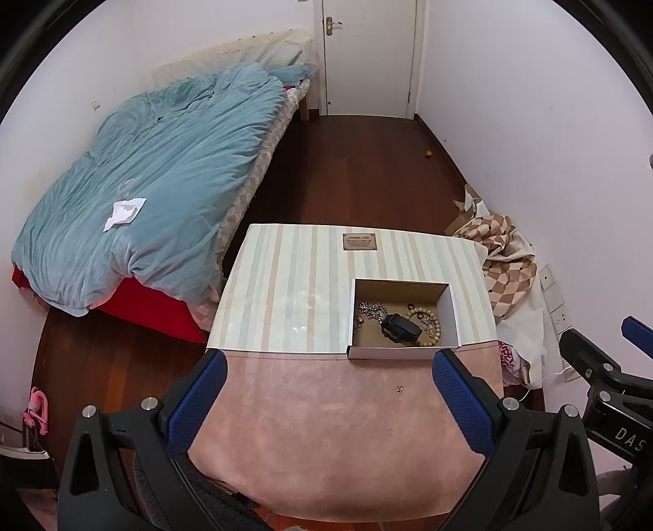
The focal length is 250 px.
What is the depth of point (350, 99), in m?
1.938
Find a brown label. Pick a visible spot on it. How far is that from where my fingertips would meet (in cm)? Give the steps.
Where the fingertips would meet: pixel (327, 342), depth ~ 13.1 cm
Brown label: pixel (354, 240), depth ~ 56.5 cm
Forward = object depth - fingertip depth = 56.5 - 13.1 = 43.4 cm
Right of the fingertips ~ 6.1 cm
Down from the fingertips ~ -11.8 cm
Distance = sqrt(forward**2 + right**2 + down**2) = sqrt(43.4**2 + 6.1**2 + (-11.8)**2) = 45.4 cm
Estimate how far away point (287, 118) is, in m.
1.121
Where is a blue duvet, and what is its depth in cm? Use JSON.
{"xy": [180, 146], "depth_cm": 65.8}
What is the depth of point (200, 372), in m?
0.086
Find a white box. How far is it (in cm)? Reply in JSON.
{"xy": [393, 293], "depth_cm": 44.8}
